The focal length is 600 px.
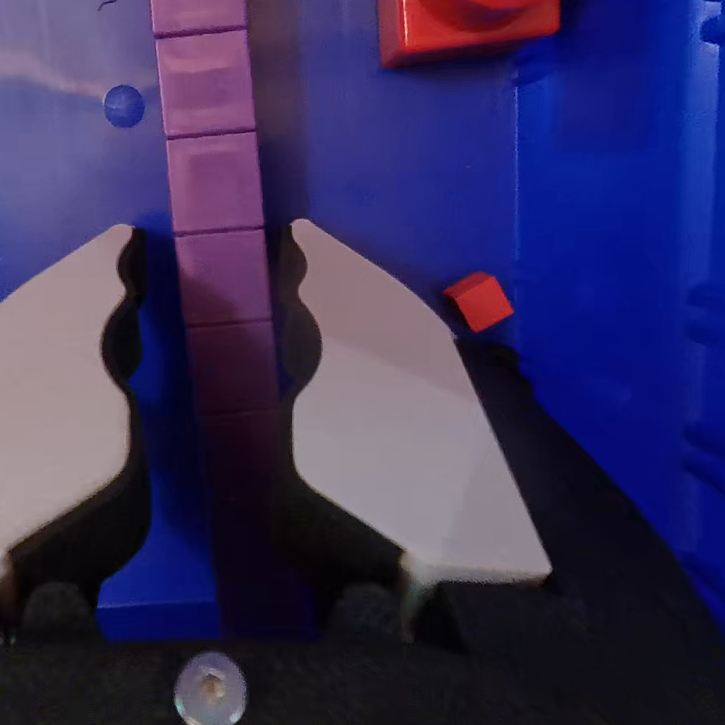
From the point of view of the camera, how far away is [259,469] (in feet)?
0.429

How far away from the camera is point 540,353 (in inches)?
5.97

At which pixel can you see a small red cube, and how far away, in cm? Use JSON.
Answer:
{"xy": [478, 301], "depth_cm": 14.6}

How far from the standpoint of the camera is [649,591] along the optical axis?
73mm

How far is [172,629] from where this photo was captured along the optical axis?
161mm

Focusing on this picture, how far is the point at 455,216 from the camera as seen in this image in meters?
0.148

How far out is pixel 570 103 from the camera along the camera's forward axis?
0.414 ft

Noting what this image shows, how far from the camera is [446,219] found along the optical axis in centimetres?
14.8

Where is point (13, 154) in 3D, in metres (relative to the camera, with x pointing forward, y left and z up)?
(0.122, 0.082, 0.049)

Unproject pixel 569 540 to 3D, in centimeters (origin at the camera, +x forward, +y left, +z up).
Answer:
(7.6, -2.0, -1.8)

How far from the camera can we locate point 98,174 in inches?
5.02
